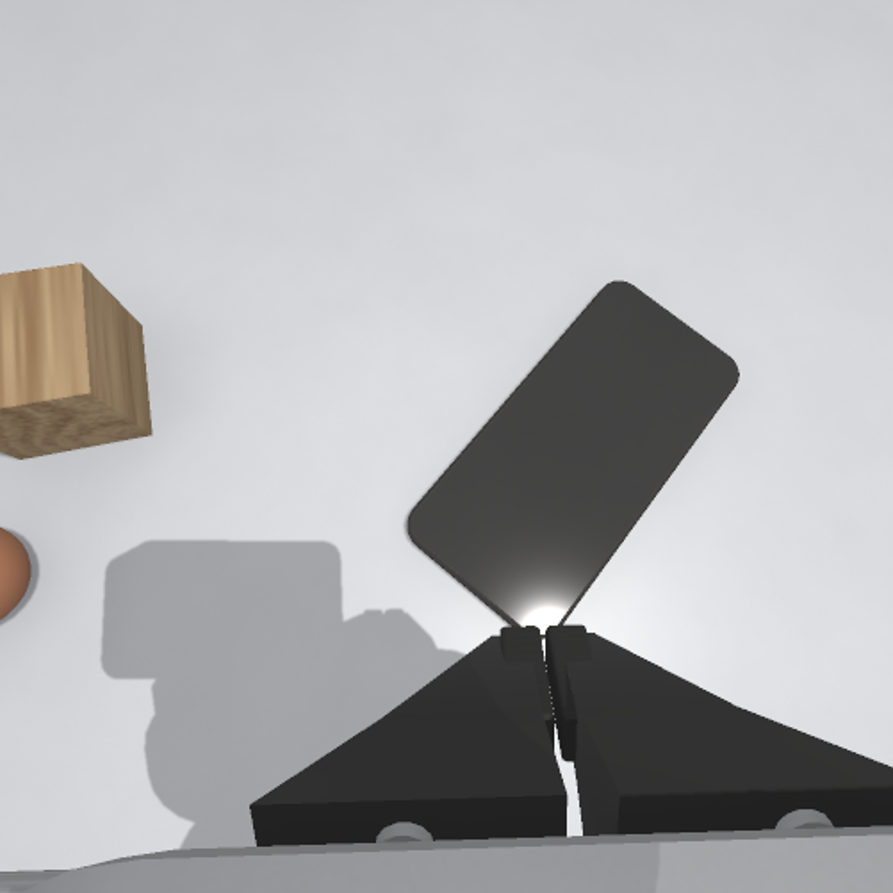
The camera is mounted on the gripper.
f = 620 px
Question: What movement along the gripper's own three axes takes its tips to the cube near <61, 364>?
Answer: 15.3 cm to the left, 2.2 cm up and 12.7 cm forward in the gripper frame.

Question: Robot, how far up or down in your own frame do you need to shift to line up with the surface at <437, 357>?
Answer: Move 1.1 cm up.

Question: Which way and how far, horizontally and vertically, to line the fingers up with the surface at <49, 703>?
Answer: Slide 16.8 cm to the left and 10.0 cm down.

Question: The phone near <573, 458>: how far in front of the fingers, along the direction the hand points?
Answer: Looks like 16.1 cm.

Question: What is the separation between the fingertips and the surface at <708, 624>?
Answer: About 18.1 cm straight-line.

